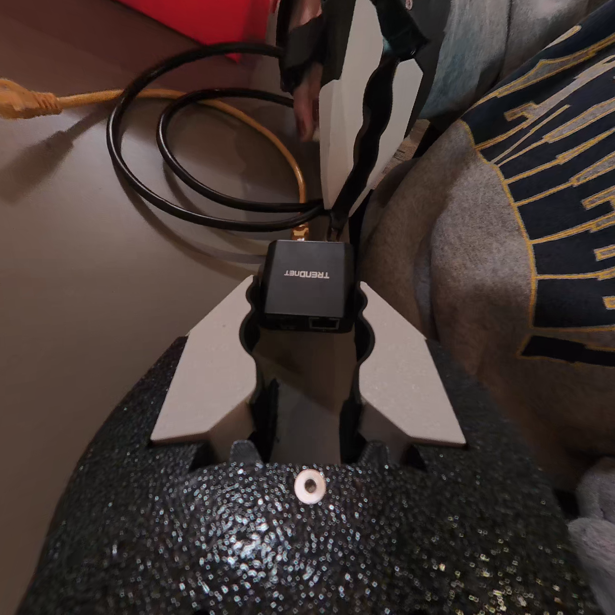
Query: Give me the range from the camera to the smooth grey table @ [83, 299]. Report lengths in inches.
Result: around 5.0 inches
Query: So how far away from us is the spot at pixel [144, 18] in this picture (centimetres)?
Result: around 22.0 centimetres
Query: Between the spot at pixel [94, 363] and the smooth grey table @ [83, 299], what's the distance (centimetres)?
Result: around 3.3 centimetres
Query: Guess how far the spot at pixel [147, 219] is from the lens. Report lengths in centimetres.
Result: around 15.4 centimetres
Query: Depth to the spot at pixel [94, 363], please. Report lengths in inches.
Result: around 4.6 inches
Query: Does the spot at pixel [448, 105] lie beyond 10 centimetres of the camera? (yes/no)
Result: yes
